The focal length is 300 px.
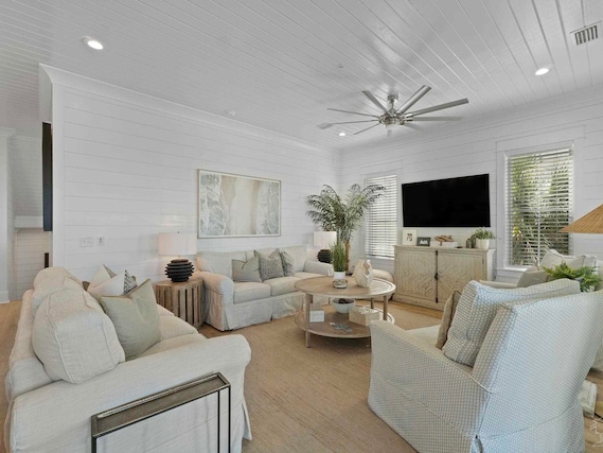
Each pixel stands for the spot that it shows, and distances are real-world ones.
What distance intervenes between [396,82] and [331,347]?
300 centimetres

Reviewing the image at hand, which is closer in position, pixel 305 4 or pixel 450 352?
pixel 450 352

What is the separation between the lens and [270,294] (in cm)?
420

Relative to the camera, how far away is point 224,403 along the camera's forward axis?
167 cm

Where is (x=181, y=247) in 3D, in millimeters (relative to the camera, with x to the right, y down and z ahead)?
(-1447, 258, 3746)

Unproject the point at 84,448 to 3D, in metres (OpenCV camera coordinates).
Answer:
(-0.89, 0.91, 1.29)

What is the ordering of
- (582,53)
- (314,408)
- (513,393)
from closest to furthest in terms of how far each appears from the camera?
1. (513,393)
2. (314,408)
3. (582,53)

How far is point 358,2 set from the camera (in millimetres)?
2209

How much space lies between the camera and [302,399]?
2.30 meters

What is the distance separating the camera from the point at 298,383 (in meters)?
2.53

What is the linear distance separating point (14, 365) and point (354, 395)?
2038 millimetres

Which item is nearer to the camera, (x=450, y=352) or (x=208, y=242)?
(x=450, y=352)

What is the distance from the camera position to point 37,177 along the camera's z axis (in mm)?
5736

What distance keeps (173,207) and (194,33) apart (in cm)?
228

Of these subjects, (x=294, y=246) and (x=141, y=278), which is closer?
(x=141, y=278)

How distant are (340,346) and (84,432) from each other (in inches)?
95.0

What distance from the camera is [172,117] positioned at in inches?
164

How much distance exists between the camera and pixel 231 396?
170 cm

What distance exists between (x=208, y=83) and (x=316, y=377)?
328 cm

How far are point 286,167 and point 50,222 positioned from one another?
11.3 feet

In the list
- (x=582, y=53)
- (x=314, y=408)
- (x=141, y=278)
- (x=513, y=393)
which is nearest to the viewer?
(x=513, y=393)

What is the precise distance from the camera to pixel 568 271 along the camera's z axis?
2.49 metres

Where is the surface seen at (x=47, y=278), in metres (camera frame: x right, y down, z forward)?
(-1.83, 0.38, 2.26)
